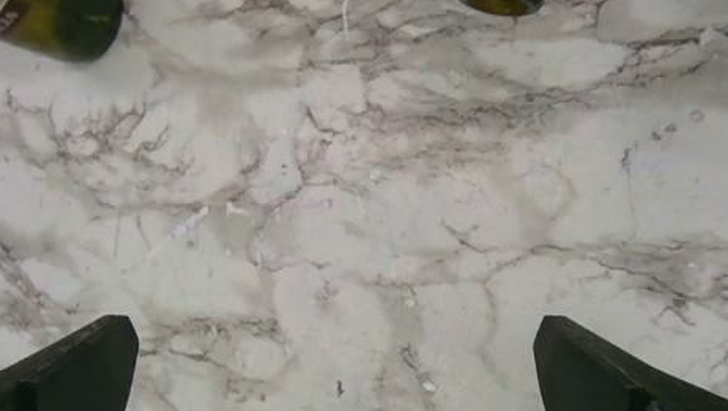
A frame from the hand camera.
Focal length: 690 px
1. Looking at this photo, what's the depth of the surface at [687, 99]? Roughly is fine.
0.32 meters.
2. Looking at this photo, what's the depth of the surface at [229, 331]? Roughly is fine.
0.42 meters.
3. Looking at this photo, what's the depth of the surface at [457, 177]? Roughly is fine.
0.37 meters.
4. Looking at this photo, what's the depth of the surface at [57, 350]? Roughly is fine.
0.12 meters.
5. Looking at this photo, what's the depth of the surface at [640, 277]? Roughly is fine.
0.32 meters.
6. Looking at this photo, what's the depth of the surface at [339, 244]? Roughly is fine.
0.39 meters.
